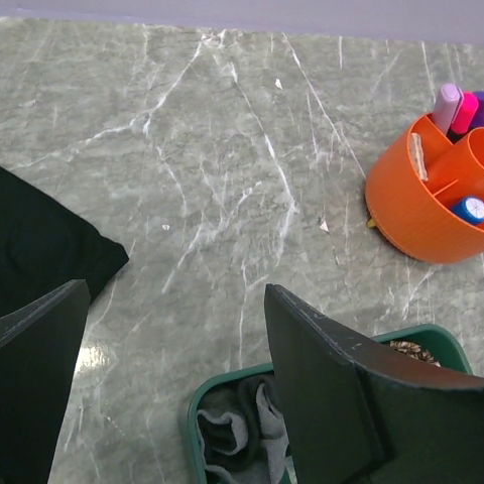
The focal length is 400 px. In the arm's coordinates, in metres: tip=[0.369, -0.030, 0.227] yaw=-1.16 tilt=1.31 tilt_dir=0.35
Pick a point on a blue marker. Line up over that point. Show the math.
Blue marker: pixel (471, 209)
Spot straight below the gripper: (130, 363)
Offset right in the image ≈ 0.297 m
Offset up in the image ≈ 0.137 m
Image right, in the arm's axes = (cos(yaw), sin(yaw)) = (cos(-1.16), sin(-1.16)) = (0.399, -0.917)
Image up, in the arm's axes = (-sin(yaw), cos(yaw)) = (0.917, 0.399)
Move = offset right · image right + offset up · image up = 0.297 · (0.399, -0.917) + 0.137 · (0.917, 0.399) = (0.244, -0.218) m
Target = tip + move = (0.369, -0.030) + (0.244, -0.218) = (0.613, -0.248) m
Distance to move = √(0.244² + (-0.218)²) = 0.327 m
Already lined up (within 0.02 m)? 0.327 ≥ 0.02, so no
